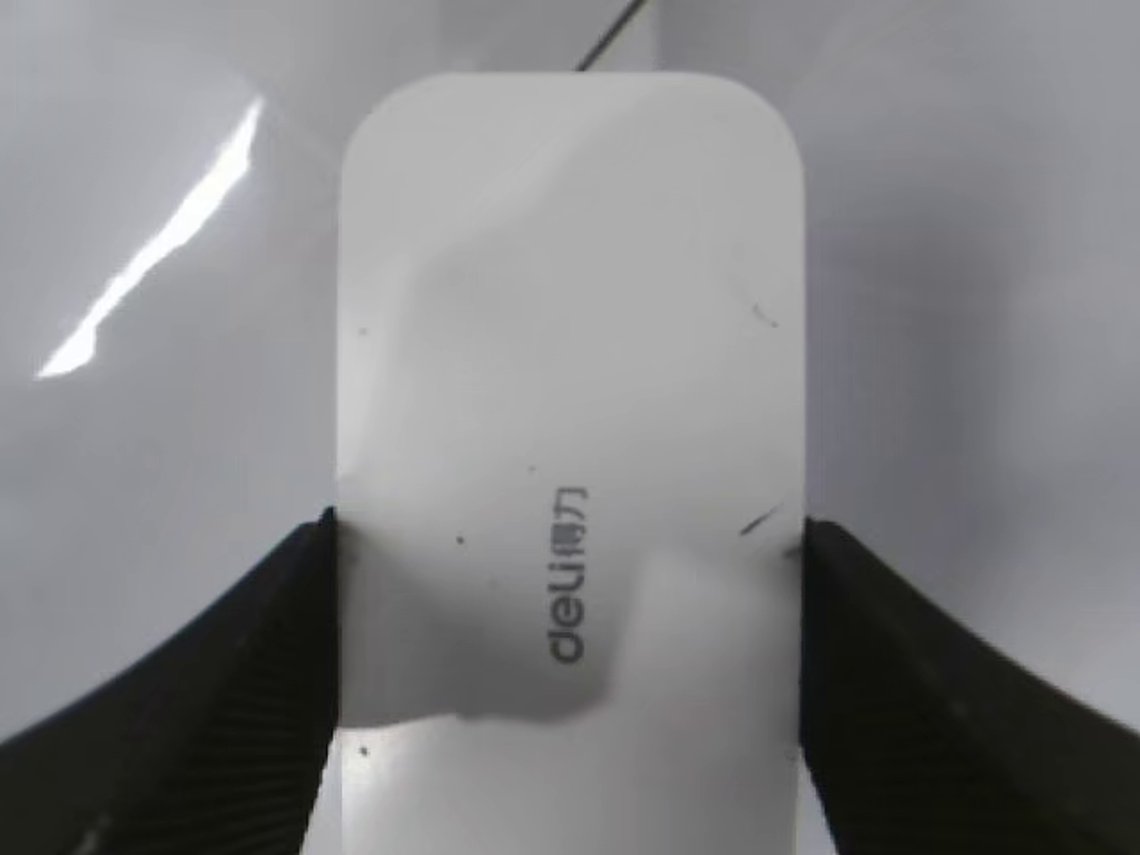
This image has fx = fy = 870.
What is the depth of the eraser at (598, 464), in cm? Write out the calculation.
Actual size: about 6.0 cm
Opposite edges: (337, 464), (804, 464)
Size in pixels = 804 - 337 = 467 px
Distance = focal length * actual size / size in pixels = 870 * 6.0 / 467 = 11.2 cm
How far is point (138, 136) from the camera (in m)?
0.232
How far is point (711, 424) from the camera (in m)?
0.112
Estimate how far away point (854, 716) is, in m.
0.096
